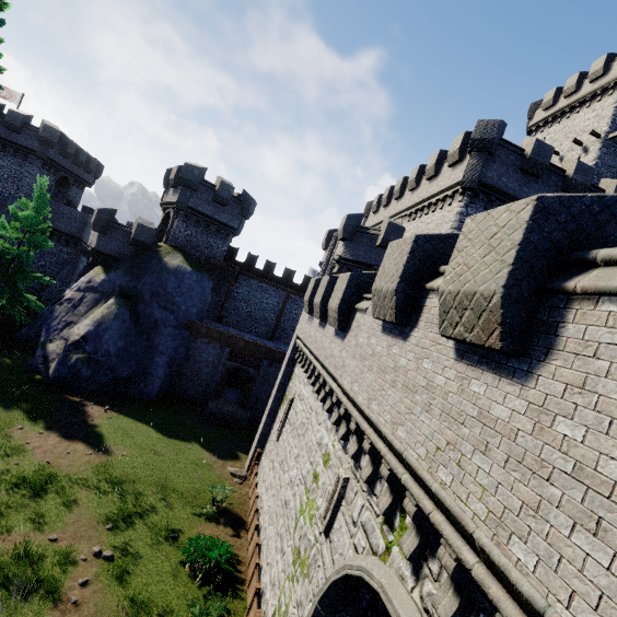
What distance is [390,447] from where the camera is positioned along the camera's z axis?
20.2 ft

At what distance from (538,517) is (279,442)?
14345 mm

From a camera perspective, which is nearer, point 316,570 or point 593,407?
point 593,407

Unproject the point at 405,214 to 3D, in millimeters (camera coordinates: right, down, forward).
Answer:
(7978, -7742, 28865)

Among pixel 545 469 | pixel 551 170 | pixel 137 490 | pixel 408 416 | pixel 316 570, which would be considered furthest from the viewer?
pixel 551 170

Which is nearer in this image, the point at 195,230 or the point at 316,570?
the point at 316,570

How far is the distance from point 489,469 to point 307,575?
22.3ft

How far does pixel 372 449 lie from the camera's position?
7005mm

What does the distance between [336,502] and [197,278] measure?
879 inches

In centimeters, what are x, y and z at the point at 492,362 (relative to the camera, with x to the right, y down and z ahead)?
(230, 67, 439)

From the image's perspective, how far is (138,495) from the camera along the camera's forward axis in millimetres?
14718

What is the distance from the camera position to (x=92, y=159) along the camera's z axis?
134ft

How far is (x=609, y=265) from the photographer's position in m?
3.45

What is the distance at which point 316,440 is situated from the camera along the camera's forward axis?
11446 millimetres

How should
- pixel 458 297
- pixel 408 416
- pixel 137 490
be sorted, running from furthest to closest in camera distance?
1. pixel 137 490
2. pixel 408 416
3. pixel 458 297

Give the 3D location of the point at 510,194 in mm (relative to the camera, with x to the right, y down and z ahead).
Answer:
(11829, -6721, 20527)

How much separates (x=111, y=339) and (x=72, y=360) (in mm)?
2420

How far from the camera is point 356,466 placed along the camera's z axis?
8053 mm

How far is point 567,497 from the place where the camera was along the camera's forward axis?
301 centimetres

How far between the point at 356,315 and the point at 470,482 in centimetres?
668

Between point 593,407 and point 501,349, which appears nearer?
point 593,407

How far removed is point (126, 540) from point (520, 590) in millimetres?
13859

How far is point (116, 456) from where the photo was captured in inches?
605
